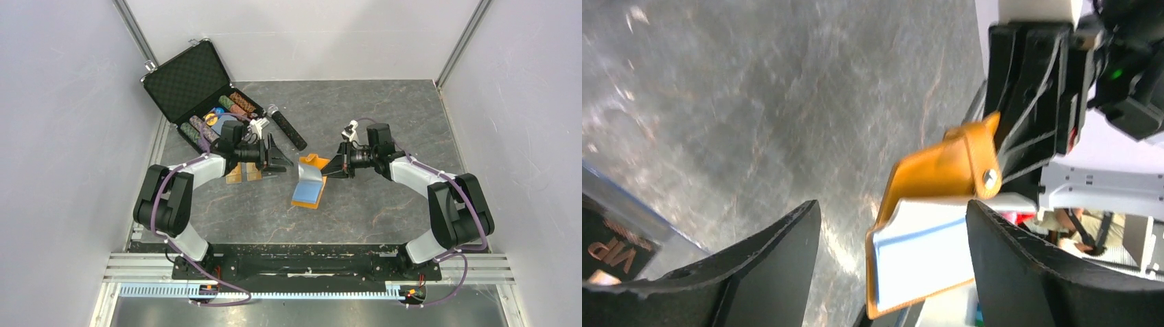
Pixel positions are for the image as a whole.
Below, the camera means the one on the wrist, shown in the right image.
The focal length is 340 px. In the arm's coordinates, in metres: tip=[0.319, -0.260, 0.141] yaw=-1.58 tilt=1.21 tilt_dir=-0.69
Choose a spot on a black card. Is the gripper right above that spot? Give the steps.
Black card: at (614, 248)
Where the gripper would land: (713, 184)
Gap right in the picture: about -0.062 m
Gap up in the picture: about -0.022 m
Picture right, in the arm's axes = (cos(yaw), sin(yaw)) = (cos(-1.58), sin(-1.58)) = (-0.009, -1.000)
Picture up, in the arm's axes = (-sin(yaw), cos(yaw)) = (1.000, -0.009)
Move = gap right * picture right + gap up * picture up = -0.062 * (-0.009, -1.000) + (-0.022) * (1.000, -0.009) = (-0.021, 0.062) m
Target = tip + move = (0.319, -0.260) + (-0.021, 0.062) = (0.298, -0.198) m
Distance to move = sqrt((-0.021)^2 + 0.062^2) = 0.065 m
Lined up (within 0.02 m)? 0.065 >= 0.02, so no
